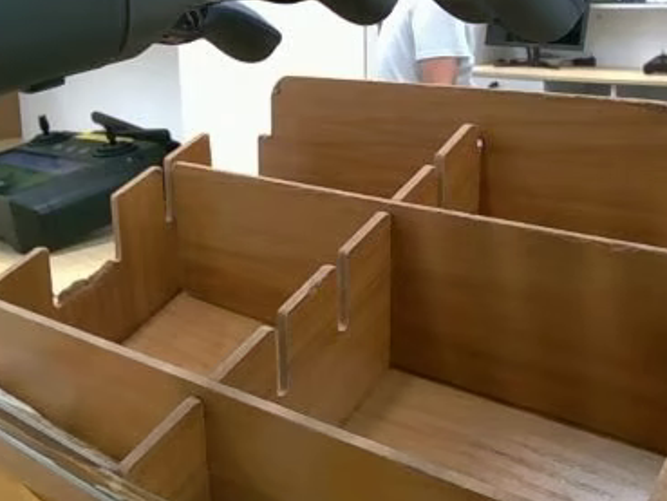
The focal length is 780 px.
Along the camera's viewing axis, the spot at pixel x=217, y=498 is 16.6 cm out.
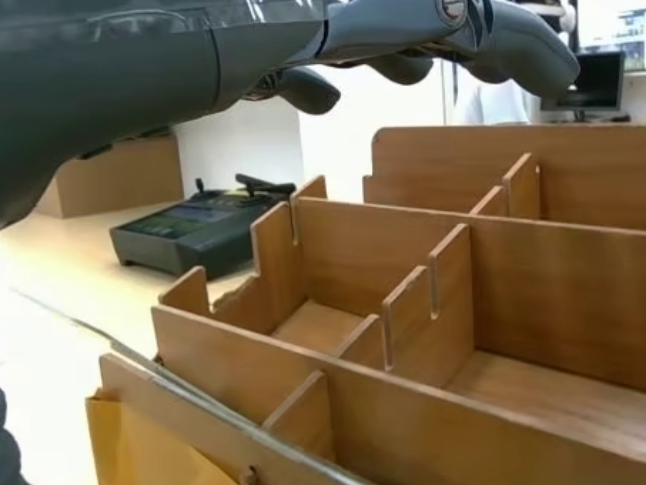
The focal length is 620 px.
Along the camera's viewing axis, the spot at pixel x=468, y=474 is 13.2 cm out.
